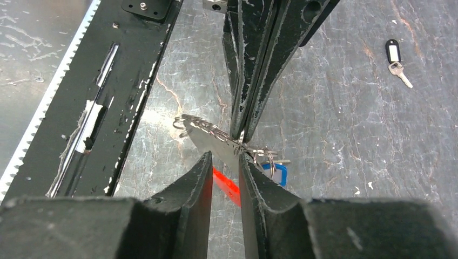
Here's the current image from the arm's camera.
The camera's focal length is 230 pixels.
| the silver key seen at x=396, y=68 side relative to gripper (left/right) | right |
| the silver key seen at x=396, y=68 depth along approach from the jaw tips | 25.7 centimetres |
